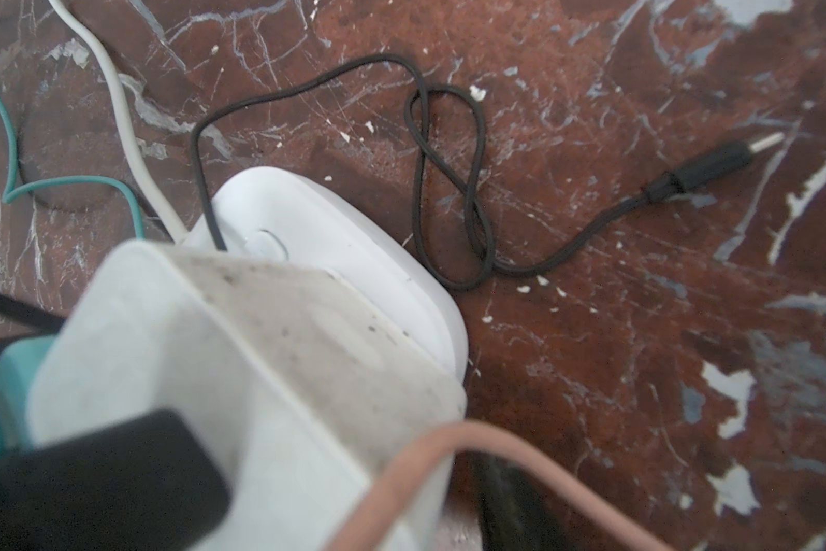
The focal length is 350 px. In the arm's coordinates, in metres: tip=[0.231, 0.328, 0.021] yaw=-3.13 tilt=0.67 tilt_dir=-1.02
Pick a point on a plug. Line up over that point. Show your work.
Plug: pixel (730, 156)
Where the gripper would land: (421, 406)
Gap right in the image ≈ 0.085 m
Gap up in the image ≈ 0.069 m
Image right, in the arm's axes = (cos(yaw), sin(yaw)) = (cos(-3.13), sin(-3.13)) = (-1.000, -0.012)
Image up, in the arm's axes = (-sin(yaw), cos(yaw)) = (0.012, -1.000)
Move = gap right · image right + gap up · image up = 0.085 · (-1.000, -0.012) + 0.069 · (0.012, -1.000) = (-0.084, -0.070) m
New position = tip + move = (0.231, 0.328) + (-0.084, -0.070) = (0.147, 0.258) m
Length of the move = √((-0.084)² + (-0.070)²) = 0.109 m
Lined up to begin with (within 0.02 m)? 0.109 ≥ 0.02, so no
